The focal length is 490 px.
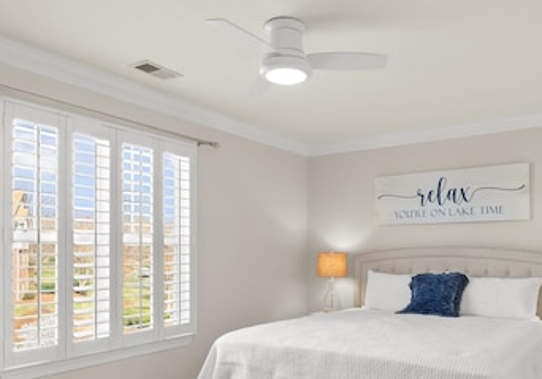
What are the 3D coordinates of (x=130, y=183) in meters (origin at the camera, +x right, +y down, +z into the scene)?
(-1.06, -0.02, 4.03)

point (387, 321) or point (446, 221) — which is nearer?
point (387, 321)

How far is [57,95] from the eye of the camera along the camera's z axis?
12.2 ft

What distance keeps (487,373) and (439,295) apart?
1.92m

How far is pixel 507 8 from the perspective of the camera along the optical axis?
2633mm

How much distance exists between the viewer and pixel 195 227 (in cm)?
448

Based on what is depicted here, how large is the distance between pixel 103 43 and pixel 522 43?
261 cm

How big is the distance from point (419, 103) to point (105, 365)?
10.8 feet

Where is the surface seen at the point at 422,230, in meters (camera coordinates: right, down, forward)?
(1.61, 0.44, 5.03)

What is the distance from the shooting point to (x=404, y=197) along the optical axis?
16.9 feet

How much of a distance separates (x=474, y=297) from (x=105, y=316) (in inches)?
120

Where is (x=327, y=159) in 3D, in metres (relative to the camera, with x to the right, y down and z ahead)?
(0.69, -0.34, 5.87)

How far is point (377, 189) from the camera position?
5.36 m

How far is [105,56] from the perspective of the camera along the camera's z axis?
3.60m

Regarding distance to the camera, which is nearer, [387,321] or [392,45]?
[392,45]

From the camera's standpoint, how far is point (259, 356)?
10.4ft

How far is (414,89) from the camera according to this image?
12.9 feet

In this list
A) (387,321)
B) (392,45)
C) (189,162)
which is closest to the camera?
(392,45)

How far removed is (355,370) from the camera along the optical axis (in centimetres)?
271

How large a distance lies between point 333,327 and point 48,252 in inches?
79.4

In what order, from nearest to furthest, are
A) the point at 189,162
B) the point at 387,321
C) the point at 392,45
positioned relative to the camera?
the point at 392,45
the point at 387,321
the point at 189,162

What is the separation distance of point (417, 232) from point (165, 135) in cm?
266

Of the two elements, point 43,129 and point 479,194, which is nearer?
point 43,129
